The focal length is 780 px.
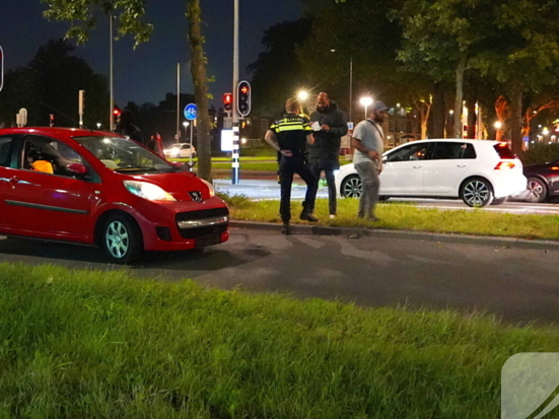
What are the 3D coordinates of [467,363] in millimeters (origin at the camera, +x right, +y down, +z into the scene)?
(1054, 869, 4555)

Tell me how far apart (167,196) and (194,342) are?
433 centimetres

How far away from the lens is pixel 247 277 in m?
8.28

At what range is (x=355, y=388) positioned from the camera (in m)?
4.03

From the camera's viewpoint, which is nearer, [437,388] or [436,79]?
[437,388]

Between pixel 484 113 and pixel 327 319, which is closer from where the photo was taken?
pixel 327 319

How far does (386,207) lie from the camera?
1466cm

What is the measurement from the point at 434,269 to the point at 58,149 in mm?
4718

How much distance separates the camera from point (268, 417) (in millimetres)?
3645

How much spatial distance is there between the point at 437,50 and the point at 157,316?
976 inches

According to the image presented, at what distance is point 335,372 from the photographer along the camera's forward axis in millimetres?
4203

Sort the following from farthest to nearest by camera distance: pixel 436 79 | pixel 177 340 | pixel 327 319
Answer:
pixel 436 79 → pixel 327 319 → pixel 177 340

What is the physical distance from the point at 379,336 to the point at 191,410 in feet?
6.01

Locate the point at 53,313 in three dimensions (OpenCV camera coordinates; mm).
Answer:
(-1566, 725, 5315)

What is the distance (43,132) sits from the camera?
9.61m

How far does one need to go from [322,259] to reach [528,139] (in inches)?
2792

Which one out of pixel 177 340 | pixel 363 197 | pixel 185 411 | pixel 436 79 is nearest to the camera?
pixel 185 411

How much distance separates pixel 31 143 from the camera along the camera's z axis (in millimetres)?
9548

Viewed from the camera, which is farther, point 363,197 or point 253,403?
point 363,197

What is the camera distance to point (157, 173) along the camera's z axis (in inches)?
365

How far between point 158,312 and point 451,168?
1253 centimetres

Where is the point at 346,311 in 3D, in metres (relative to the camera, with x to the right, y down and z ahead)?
(0.50, 0.77, 5.97)

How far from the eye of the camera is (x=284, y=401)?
3.77 m
